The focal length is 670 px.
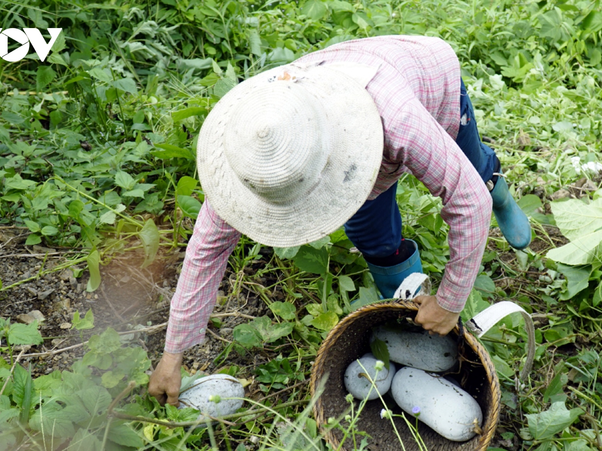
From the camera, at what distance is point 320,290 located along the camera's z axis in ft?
7.23

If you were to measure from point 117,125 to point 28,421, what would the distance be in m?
1.44

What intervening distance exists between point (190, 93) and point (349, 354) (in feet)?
5.05

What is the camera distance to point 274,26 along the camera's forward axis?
3639 millimetres

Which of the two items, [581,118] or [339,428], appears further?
[581,118]

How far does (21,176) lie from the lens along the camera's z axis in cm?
248

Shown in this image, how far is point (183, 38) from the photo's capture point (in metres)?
3.31

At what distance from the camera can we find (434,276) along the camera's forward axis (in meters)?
2.34

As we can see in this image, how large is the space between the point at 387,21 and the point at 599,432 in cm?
266

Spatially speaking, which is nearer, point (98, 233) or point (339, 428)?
point (339, 428)

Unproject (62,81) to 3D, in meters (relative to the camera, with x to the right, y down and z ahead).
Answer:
(-1.01, -0.61, 2.93)

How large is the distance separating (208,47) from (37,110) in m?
0.93

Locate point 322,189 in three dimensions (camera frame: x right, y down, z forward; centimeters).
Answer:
(4, -7, 137)

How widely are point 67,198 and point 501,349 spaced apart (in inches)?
59.4

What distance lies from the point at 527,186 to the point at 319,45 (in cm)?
133

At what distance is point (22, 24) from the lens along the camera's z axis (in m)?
2.92

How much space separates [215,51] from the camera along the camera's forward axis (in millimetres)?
3286

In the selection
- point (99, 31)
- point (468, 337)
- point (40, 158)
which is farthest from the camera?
point (99, 31)

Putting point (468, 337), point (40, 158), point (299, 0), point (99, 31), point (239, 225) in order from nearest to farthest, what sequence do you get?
point (239, 225), point (468, 337), point (40, 158), point (99, 31), point (299, 0)

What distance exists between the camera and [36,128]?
8.66 feet

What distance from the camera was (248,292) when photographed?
7.40ft

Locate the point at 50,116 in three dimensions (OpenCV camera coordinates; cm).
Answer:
(-96, -42, 264)

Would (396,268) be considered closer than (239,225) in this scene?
No
